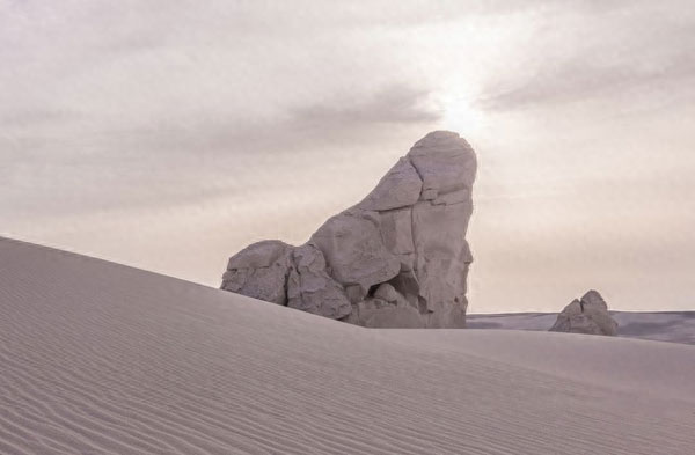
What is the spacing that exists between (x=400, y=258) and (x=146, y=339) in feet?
68.7

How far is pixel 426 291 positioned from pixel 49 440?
1031 inches

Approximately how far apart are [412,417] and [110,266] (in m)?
10.6

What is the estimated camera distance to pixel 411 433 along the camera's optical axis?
7055 millimetres

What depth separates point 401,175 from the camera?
31594 millimetres

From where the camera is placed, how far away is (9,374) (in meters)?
7.38

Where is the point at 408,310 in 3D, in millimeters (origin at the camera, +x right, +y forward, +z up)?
(2237, 30141, -3068)

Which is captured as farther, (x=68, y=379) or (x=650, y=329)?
(x=650, y=329)

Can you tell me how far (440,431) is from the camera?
733cm

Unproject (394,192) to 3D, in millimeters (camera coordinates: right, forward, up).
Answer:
(1782, 31125, 1320)

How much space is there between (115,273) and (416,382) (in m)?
8.03

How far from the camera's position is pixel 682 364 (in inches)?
795

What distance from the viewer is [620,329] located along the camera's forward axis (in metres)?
63.2

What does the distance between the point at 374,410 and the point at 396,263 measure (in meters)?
22.3

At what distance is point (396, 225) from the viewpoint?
30953 mm

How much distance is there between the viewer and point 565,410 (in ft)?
31.7

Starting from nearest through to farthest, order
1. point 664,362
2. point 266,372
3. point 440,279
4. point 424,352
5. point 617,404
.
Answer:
1. point 266,372
2. point 617,404
3. point 424,352
4. point 664,362
5. point 440,279

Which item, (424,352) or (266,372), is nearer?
(266,372)

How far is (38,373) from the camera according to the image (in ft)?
24.8

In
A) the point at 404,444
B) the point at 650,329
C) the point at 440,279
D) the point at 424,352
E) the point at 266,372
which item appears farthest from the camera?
the point at 650,329

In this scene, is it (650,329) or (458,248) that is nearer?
(458,248)

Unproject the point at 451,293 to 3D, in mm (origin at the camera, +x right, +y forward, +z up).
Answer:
(4049, 32000, -2579)

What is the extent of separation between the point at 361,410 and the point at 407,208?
23.7 meters
